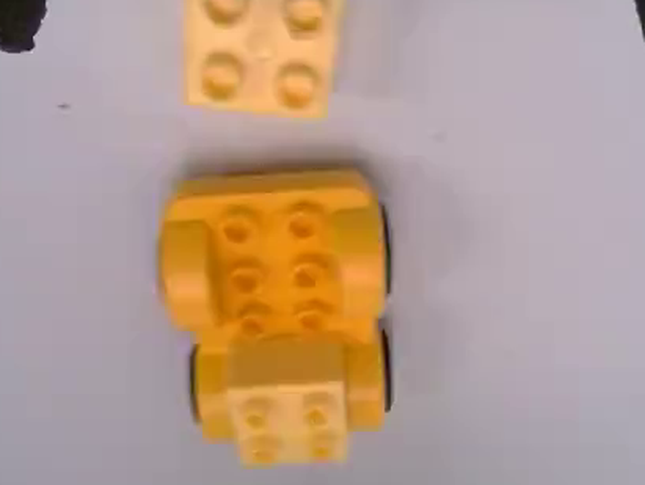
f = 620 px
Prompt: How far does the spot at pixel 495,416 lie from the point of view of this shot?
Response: 234 millimeters

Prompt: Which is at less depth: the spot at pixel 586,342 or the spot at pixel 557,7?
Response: the spot at pixel 557,7

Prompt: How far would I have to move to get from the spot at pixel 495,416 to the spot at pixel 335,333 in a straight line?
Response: 95 millimeters

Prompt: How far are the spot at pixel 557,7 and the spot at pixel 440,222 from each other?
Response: 66 millimeters

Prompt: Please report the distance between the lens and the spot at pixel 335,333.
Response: 176 millimeters

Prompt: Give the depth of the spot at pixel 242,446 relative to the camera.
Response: 176 millimeters

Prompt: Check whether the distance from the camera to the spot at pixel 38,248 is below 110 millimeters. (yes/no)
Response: no

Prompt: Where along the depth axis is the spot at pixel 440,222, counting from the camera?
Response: 182 millimeters

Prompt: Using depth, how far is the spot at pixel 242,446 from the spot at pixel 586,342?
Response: 124 millimeters

